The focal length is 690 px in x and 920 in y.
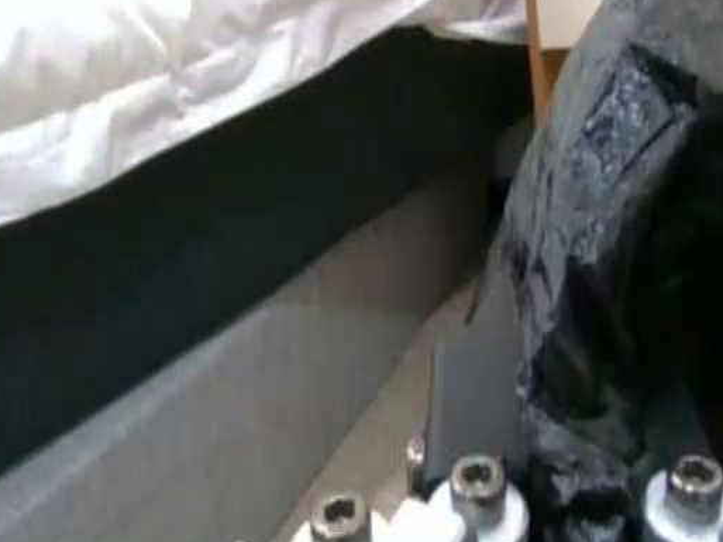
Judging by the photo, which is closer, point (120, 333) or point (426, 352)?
point (120, 333)

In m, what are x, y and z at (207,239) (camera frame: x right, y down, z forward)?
(-0.118, -0.018, 0.573)

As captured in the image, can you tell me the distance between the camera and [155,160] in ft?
1.717

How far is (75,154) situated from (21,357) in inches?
4.21

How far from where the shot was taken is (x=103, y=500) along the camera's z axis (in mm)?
518

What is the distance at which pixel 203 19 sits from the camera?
500 mm

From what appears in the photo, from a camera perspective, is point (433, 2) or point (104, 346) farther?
point (433, 2)

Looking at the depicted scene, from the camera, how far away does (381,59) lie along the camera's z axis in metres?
0.675

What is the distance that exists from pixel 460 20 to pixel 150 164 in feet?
1.130

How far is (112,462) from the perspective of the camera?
523 mm

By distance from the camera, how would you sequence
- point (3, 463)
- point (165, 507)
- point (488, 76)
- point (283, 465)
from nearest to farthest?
1. point (3, 463)
2. point (165, 507)
3. point (283, 465)
4. point (488, 76)

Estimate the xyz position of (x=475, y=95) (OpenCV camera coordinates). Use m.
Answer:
(0.136, -0.155, 0.808)

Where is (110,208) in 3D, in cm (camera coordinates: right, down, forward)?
(-16.8, -3.1, 50.5)

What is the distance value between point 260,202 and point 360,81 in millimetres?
135

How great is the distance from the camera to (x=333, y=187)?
0.666 m

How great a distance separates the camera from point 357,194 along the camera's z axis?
69.6cm

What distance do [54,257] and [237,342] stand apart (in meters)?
0.170

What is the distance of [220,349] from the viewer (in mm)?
602

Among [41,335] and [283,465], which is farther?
[283,465]

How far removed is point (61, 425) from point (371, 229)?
1.252ft

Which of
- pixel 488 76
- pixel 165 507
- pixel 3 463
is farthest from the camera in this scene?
pixel 488 76

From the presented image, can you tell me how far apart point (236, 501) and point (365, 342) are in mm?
231

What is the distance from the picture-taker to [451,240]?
3.278 ft
